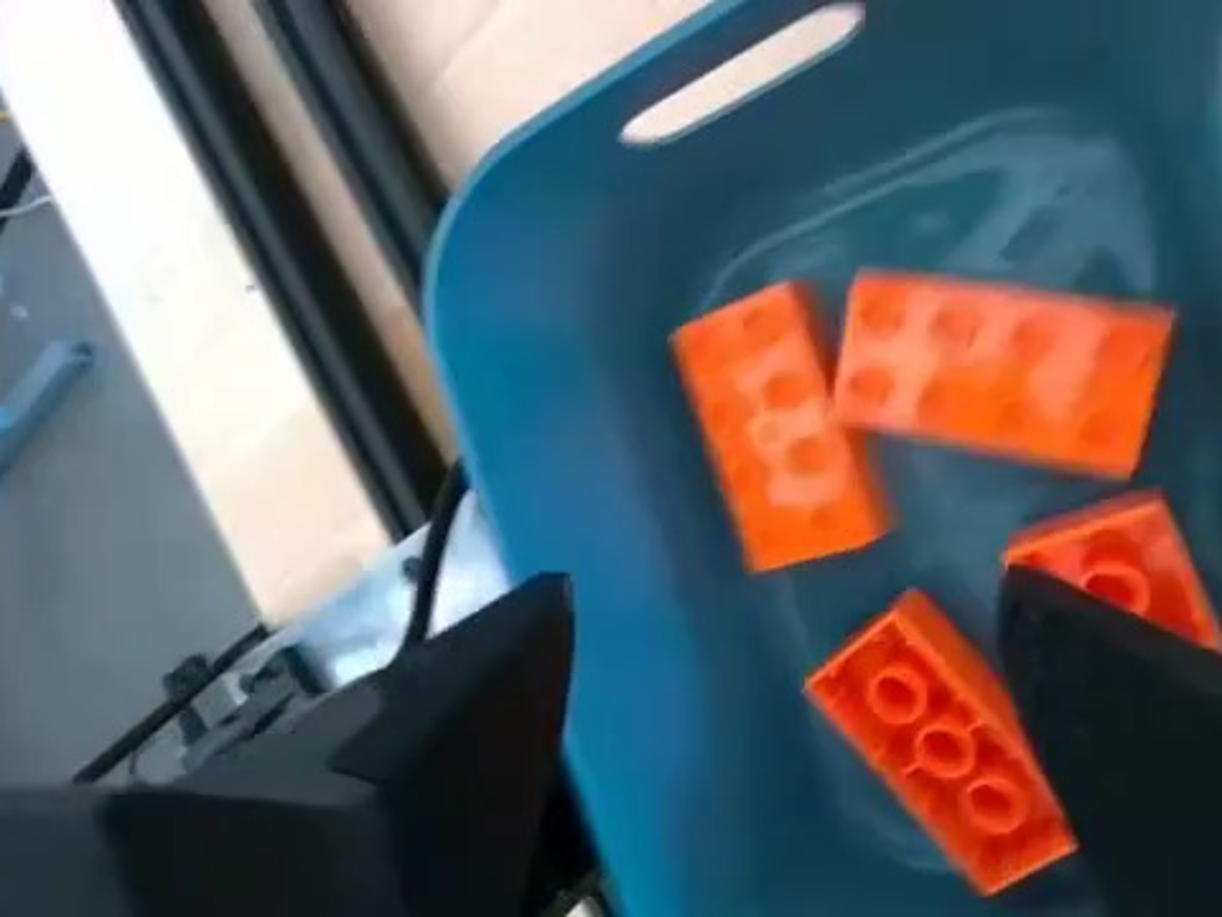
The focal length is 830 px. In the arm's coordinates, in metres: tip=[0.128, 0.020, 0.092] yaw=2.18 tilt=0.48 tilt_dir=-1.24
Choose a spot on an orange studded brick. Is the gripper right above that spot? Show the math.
Orange studded brick: at (790, 462)
Where the gripper would land: (941, 462)
Gap right in the picture ≈ -0.032 m
Gap up in the picture ≈ 0.001 m
Picture right, in the arm's axes = (cos(yaw), sin(yaw)) = (cos(2.18), sin(2.18)) = (-0.572, 0.820)
Picture up, in the arm's axes = (-sin(yaw), cos(yaw)) = (-0.820, -0.572)
Move = gap right × picture right + gap up × picture up = -0.032 × (-0.572, 0.820) + 0.001 × (-0.820, -0.572) = (0.017, -0.027) m
Goal = tip + move = (0.128, 0.020) + (0.017, -0.027) = (0.145, -0.007) m
Length of the move = √(0.017² + (-0.027)²) = 0.032 m
Lined up (within 0.02 m)? 0.032 ≥ 0.02, so no
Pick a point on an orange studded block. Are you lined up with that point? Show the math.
Orange studded block: at (910, 691)
Where the gripper would land: (941, 462)
Gap right in the picture ≈ -0.001 m
Gap up in the picture ≈ -0.053 m
Picture right, in the arm's axes = (cos(yaw), sin(yaw)) = (cos(2.18), sin(2.18)) = (-0.572, 0.820)
Picture up, in the arm's axes = (-sin(yaw), cos(yaw)) = (-0.820, -0.572)
Move = gap right × picture right + gap up × picture up = -0.001 × (-0.572, 0.820) + (-0.053) × (-0.820, -0.572) = (0.044, 0.029) m
Goal = tip + move = (0.128, 0.020) + (0.044, 0.029) = (0.172, 0.049) m
Length of the move = √(0.044² + 0.029²) = 0.053 m
Lined up (within 0.02 m)? 0.053 ≥ 0.02, so no
